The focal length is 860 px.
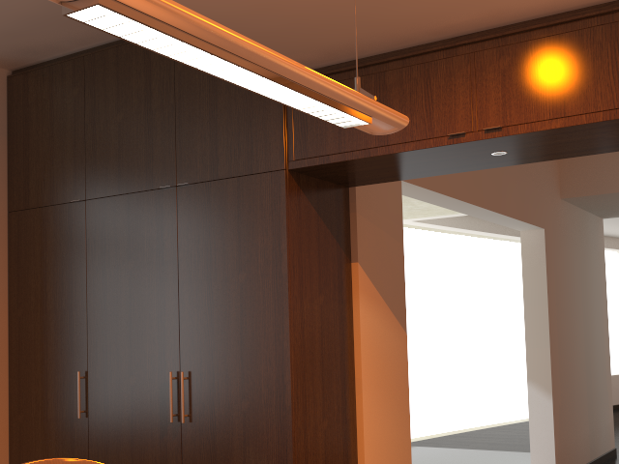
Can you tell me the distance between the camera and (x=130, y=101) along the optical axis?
14.9ft

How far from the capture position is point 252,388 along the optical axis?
13.1 ft

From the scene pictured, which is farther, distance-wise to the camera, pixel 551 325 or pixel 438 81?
pixel 551 325

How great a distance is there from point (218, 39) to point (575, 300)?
7641 mm

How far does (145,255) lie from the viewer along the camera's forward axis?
441cm

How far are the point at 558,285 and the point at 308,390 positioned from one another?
180 inches

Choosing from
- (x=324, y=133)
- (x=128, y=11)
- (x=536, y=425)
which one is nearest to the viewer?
(x=128, y=11)

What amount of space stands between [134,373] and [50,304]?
0.73 metres

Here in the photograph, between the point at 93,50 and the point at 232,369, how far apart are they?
200 centimetres

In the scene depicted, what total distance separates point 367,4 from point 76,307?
2360mm

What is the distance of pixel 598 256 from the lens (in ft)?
31.2

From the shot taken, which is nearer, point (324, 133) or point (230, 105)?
point (324, 133)

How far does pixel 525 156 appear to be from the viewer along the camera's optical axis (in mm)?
3950

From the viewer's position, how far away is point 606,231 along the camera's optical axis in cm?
1473

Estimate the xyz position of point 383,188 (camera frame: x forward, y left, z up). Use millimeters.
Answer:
(4868, -409, 238)

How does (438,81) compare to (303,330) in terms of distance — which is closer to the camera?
(438,81)

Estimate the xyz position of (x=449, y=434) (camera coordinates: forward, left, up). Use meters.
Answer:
(11.67, -1.89, -2.75)

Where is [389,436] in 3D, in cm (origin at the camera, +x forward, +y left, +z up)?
(467, -43, -111)

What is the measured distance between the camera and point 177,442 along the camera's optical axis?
4200 mm

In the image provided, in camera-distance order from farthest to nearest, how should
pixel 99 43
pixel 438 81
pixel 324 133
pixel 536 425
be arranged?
1. pixel 536 425
2. pixel 99 43
3. pixel 324 133
4. pixel 438 81

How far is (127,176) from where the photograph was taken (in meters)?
4.52

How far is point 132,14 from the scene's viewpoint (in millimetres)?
1280

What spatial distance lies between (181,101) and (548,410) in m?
4.72
